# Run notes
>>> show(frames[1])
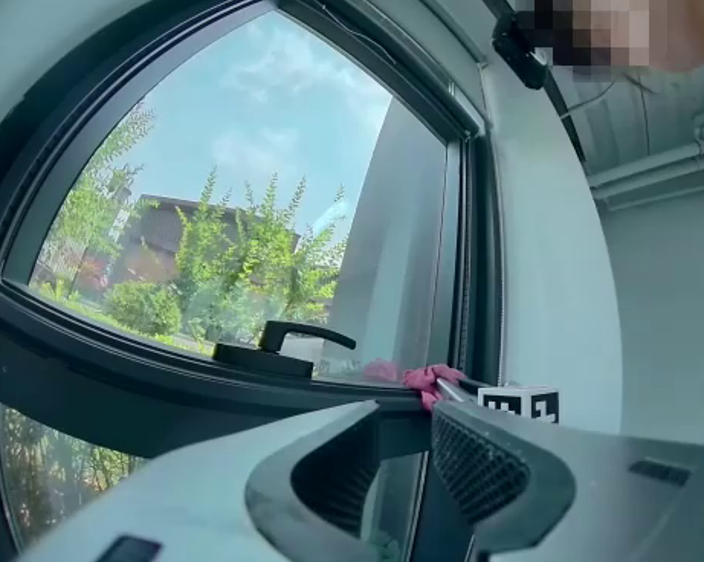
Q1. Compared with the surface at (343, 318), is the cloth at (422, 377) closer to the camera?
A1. Yes.

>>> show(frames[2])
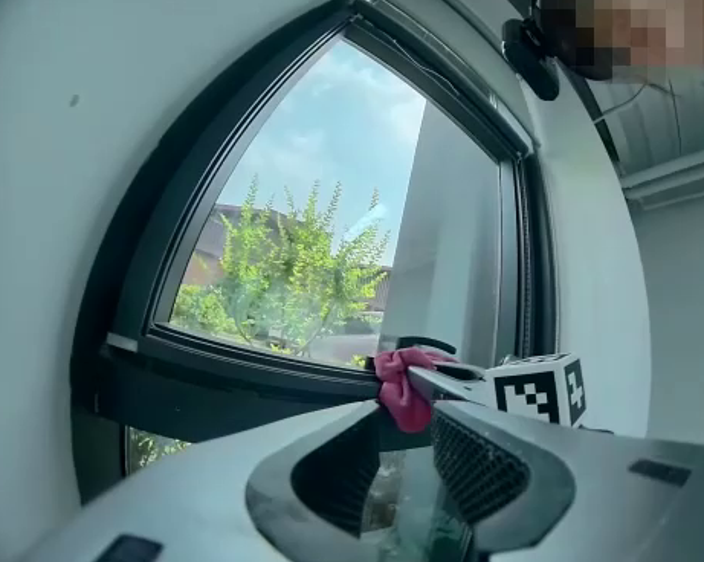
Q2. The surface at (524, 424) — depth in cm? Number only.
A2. 4.5

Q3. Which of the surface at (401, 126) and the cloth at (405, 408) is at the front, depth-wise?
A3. cloth at (405, 408)

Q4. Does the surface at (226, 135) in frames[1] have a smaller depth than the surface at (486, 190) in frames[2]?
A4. Yes.

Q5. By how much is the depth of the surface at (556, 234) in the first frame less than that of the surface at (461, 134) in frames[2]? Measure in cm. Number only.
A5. 24.7

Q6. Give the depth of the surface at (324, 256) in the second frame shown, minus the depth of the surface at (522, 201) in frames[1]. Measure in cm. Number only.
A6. -7.0

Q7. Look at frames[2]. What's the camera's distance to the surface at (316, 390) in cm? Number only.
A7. 23.2

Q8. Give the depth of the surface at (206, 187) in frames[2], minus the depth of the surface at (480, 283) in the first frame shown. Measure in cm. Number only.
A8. -19.8

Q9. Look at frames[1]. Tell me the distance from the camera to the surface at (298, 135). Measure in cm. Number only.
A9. 40.0

